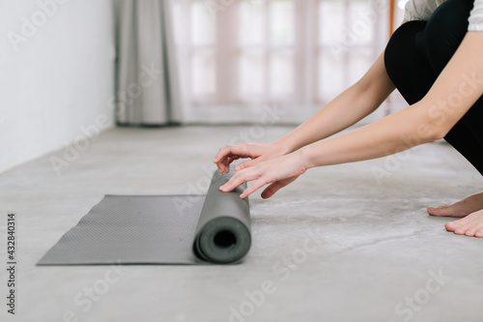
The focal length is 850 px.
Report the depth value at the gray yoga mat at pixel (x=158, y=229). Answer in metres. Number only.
1.606

